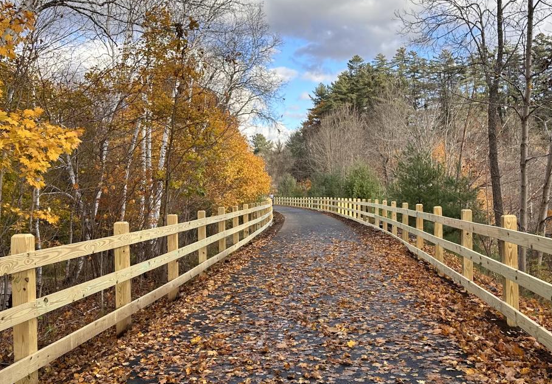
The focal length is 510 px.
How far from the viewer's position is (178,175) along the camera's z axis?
46.0ft

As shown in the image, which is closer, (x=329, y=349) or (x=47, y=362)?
(x=47, y=362)

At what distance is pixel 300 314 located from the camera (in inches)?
269

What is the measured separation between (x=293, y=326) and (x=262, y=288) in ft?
8.19

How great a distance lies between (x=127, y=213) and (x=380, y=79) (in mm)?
46210

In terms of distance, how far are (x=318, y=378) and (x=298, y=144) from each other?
224ft

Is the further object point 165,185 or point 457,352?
point 165,185

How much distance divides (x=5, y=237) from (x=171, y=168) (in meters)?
6.05

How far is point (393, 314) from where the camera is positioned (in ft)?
22.0

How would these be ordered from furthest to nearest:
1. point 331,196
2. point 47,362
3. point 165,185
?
point 331,196
point 165,185
point 47,362

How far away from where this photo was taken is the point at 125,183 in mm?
12644

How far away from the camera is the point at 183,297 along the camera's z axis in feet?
26.3

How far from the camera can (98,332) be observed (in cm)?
529

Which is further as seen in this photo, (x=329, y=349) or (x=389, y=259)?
(x=389, y=259)

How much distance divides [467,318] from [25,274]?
5.08 metres

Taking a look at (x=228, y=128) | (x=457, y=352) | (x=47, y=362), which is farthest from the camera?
(x=228, y=128)

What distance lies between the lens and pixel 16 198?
39.9ft

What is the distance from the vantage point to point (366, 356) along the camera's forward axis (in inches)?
199

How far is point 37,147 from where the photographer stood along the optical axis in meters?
6.53

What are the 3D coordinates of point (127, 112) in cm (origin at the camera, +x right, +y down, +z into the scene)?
(-364, -193, 1266)

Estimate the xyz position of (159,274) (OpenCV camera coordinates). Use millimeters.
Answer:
(-2633, 1881, 11560)

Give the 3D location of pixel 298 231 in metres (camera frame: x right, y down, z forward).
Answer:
(0.89, 1.58, 20.16)

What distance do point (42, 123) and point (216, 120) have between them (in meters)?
6.35
